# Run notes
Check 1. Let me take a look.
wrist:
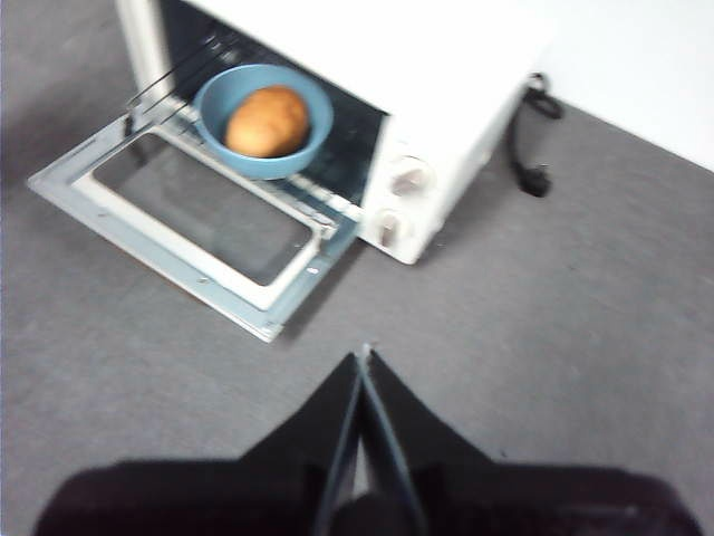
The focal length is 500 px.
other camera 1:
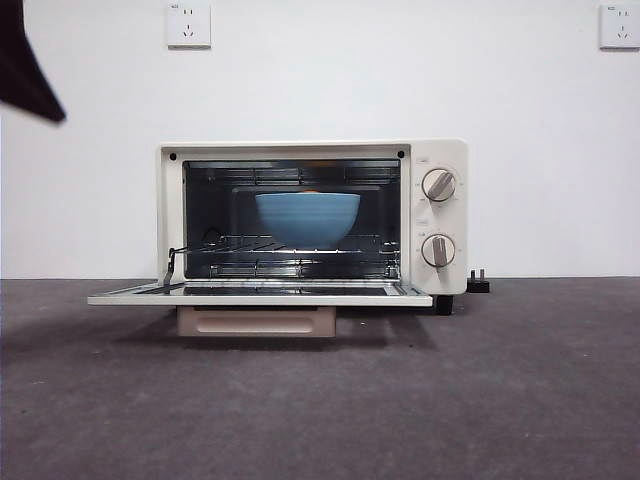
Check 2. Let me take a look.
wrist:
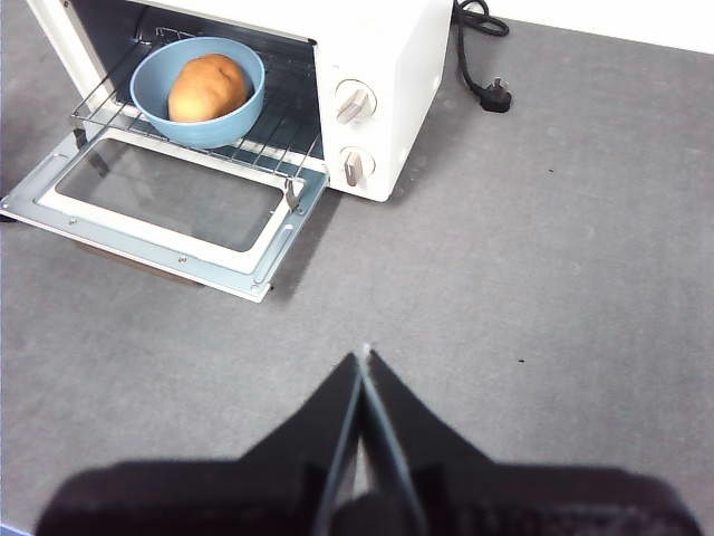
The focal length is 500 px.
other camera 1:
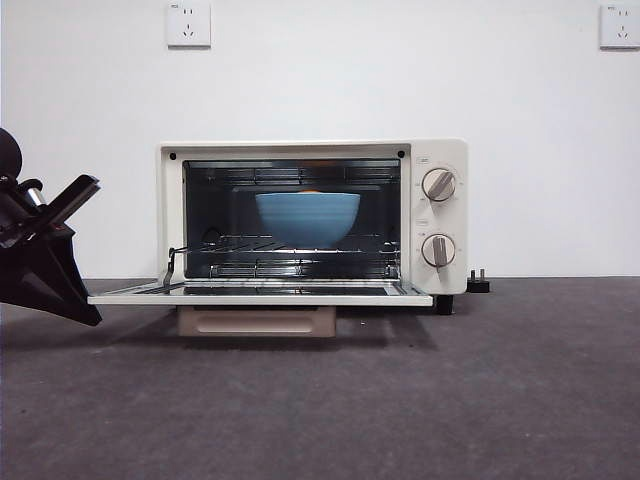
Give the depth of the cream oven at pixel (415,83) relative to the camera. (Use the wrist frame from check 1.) Seen from the camera, the cream oven at pixel (415,83) lies at a depth of 40.5 centimeters.
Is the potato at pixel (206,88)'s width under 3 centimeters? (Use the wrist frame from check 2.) no
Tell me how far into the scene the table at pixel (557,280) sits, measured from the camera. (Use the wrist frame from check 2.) The picture puts the table at pixel (557,280) at a depth of 50.8 centimeters.
